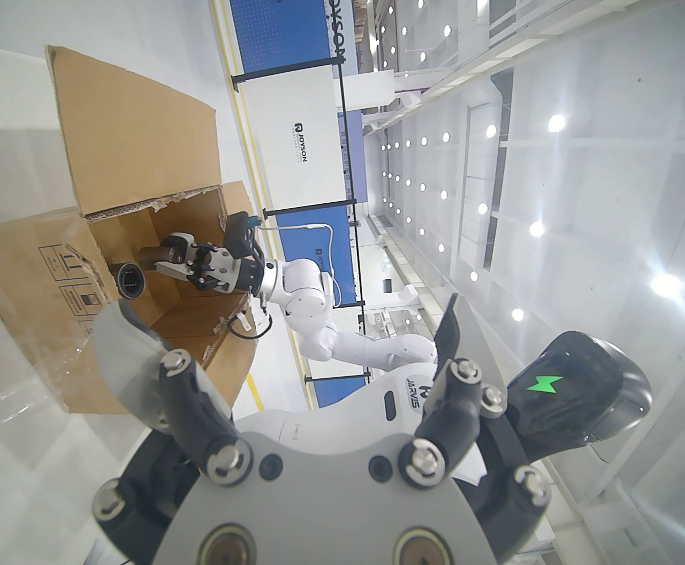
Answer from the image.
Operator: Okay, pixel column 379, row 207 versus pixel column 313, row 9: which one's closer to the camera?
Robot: Pixel column 313, row 9
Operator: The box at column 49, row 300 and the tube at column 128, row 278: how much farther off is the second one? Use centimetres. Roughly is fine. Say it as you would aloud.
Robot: Twelve centimetres
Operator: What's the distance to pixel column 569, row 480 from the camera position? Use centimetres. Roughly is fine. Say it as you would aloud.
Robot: Four hundred twenty-two centimetres
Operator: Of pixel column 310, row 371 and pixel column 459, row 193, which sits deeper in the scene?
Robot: Pixel column 459, row 193
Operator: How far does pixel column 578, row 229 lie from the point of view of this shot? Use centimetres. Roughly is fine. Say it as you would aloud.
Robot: Four hundred twenty-two centimetres
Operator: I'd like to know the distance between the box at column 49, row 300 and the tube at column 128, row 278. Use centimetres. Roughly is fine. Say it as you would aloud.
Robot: Twelve centimetres
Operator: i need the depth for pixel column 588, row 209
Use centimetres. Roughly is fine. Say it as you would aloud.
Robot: Four hundred centimetres
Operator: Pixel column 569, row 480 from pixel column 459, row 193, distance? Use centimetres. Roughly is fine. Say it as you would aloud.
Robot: Six hundred fifty-seven centimetres
